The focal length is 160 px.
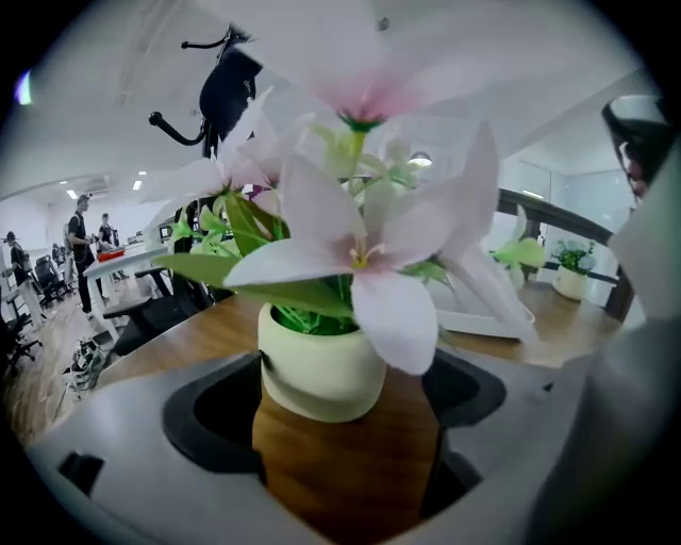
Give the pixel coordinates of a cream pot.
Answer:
(320, 368)

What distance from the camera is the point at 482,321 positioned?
0.515ft

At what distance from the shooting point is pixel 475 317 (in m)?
0.16

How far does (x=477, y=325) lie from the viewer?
0.517 ft
